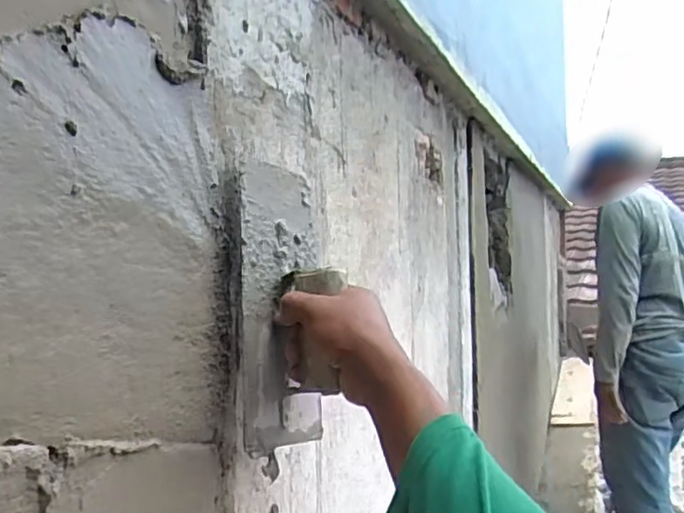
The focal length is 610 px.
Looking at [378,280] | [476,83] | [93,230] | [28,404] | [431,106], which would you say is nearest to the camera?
[28,404]

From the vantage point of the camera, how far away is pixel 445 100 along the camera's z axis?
139.3 centimetres

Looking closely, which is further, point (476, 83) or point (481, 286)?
point (481, 286)

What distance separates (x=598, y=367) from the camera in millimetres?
1953

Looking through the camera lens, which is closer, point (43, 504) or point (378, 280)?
point (43, 504)

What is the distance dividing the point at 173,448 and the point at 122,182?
0.211m

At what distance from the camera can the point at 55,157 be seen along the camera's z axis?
0.392m

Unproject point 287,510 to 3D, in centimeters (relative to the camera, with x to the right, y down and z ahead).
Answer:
(-5.9, 27.3, 65.7)

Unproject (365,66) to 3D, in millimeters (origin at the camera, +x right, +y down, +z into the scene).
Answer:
(35, -285, 921)

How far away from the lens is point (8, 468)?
13.90 inches

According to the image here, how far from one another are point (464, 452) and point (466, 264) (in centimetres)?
120.9

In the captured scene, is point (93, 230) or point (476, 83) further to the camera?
point (476, 83)

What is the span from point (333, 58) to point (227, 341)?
0.434 meters

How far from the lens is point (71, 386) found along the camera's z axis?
0.398 m

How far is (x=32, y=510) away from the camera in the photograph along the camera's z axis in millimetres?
372

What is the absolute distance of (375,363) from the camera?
17.88 inches

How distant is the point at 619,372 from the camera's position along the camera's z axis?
1.905 m

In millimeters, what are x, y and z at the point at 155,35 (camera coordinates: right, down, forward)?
(-149, -177, 491)

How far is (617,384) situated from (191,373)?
1.732 meters

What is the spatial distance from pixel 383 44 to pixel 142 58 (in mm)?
613

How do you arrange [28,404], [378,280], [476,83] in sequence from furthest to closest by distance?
[476,83] > [378,280] > [28,404]

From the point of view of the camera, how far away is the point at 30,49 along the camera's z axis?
38.2 centimetres

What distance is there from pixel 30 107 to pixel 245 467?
372 millimetres
